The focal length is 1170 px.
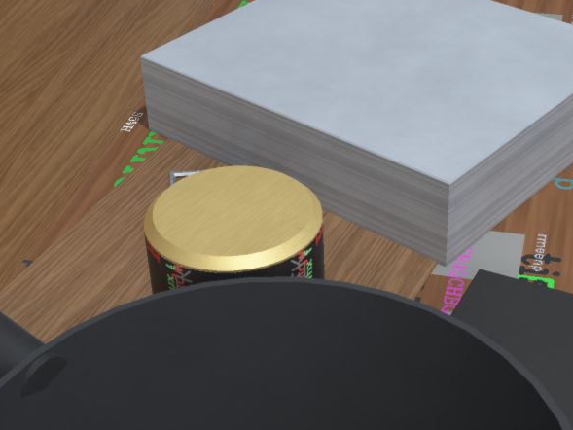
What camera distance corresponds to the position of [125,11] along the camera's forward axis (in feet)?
8.004

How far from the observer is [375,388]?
0.451 meters

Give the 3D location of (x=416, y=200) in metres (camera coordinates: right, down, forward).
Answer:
(0.069, -0.007, 0.620)

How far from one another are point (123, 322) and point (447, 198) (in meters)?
0.232

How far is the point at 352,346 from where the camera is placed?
444mm

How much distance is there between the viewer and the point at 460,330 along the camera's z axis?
16.11 inches

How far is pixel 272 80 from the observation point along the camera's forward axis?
69.6cm

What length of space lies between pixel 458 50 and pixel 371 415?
32.5 cm

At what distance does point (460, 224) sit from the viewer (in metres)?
0.623

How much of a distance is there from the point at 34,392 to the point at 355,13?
42.9 cm

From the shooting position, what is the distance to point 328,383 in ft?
1.501

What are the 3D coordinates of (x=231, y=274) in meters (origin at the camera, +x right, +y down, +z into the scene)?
(-0.022, 0.023, 0.457)

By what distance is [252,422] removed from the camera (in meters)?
0.472

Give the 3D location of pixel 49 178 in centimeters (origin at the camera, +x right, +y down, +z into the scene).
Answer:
(-38.6, -5.9, 191.7)

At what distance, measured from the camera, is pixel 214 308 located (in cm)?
43.9
